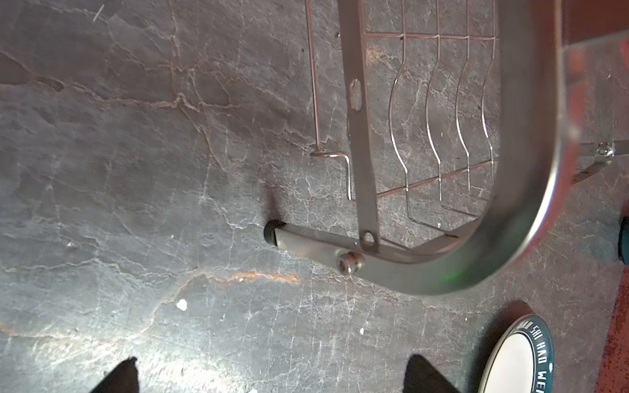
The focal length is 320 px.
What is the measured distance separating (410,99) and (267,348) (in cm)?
21.8

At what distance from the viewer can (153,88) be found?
15.7cm

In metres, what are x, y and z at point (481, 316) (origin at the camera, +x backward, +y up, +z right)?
(-0.378, -0.123, 0.180)

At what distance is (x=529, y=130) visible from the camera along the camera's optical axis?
0.259ft

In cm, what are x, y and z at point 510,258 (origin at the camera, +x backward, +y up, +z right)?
(-8.9, -1.5, 4.9)

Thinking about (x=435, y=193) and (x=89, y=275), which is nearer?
(x=89, y=275)

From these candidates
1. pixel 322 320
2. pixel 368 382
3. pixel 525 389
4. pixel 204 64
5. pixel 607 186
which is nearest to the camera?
pixel 204 64

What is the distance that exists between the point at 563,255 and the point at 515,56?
538 mm

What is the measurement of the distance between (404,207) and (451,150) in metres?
0.081

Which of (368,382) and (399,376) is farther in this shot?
(399,376)

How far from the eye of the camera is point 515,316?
0.429 meters

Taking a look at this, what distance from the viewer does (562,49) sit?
0.240 feet

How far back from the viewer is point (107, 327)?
5.96 inches

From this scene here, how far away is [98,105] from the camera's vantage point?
143 mm

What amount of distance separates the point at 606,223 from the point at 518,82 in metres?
0.689

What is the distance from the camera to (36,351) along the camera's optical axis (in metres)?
0.134

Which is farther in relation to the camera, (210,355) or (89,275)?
(210,355)

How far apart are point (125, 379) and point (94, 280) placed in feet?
0.293

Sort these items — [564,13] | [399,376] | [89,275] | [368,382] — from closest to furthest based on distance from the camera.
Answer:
1. [564,13]
2. [89,275]
3. [368,382]
4. [399,376]

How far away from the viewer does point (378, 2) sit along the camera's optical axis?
253 millimetres

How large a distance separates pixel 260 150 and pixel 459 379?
1.057ft

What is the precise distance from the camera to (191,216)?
0.573ft

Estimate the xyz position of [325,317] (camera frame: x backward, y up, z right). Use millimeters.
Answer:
(-242, -85, 6)
